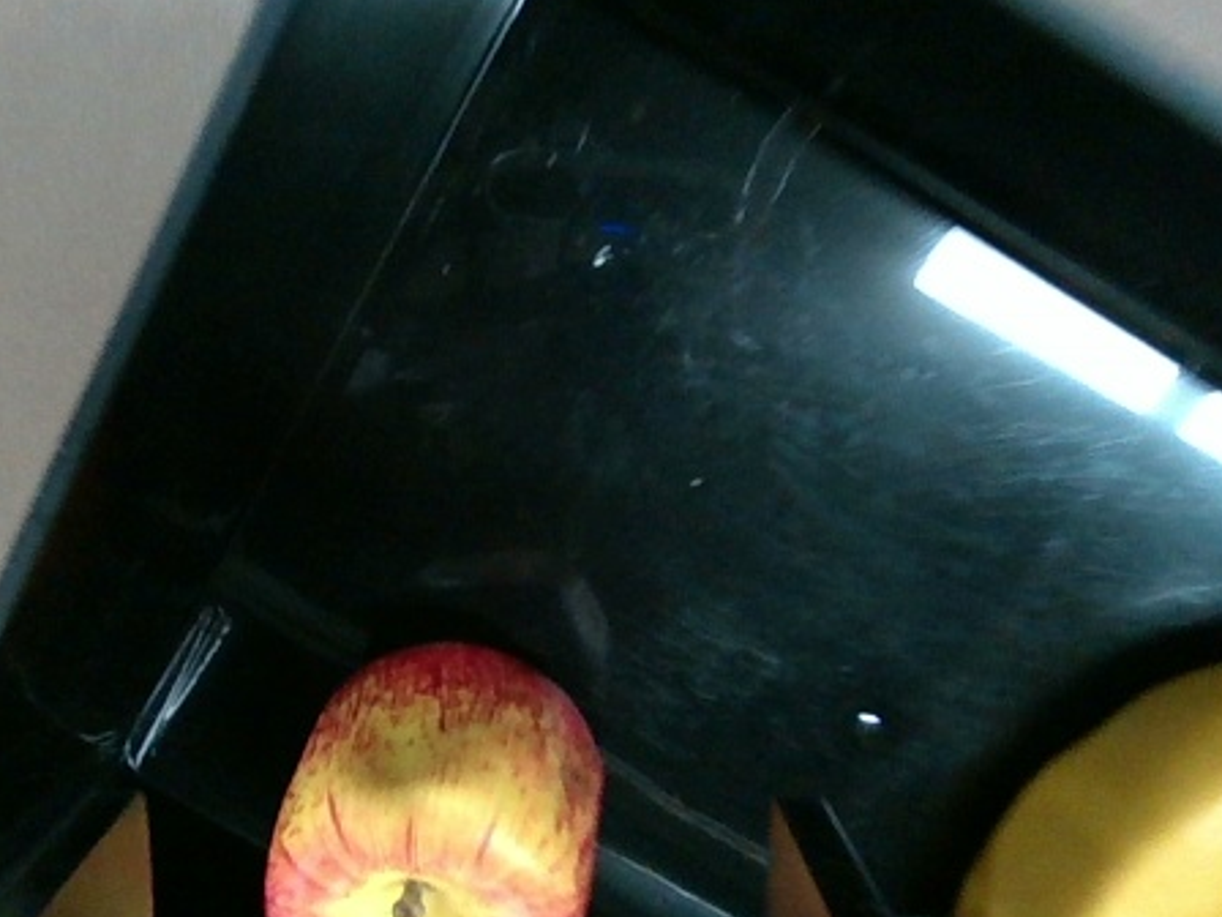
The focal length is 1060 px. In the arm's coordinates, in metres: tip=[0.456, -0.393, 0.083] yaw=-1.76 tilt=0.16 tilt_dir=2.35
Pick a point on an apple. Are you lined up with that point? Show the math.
Apple: pixel (435, 844)
Spot straight below the gripper: (490, 732)
Gap right in the image: about -0.008 m
Gap up in the image: about -0.015 m
Image right, in the arm's axes = (cos(yaw), sin(yaw)) = (cos(-1.76), sin(-1.76)) = (-0.188, -0.982)
Image up, in the arm's axes = (-sin(yaw), cos(yaw)) = (0.982, -0.188)
Move = gap right * image right + gap up * image up = -0.008 * (-0.188, -0.982) + (-0.015) * (0.982, -0.188) = (-0.013, 0.011) m
Target = tip + move = (0.456, -0.393) + (-0.013, 0.011) = (0.443, -0.382) m
Length of the move = sqrt((-0.013)^2 + 0.011^2) = 0.017 m
Lined up (within 0.02 m)? 0.017 < 0.02, so yes
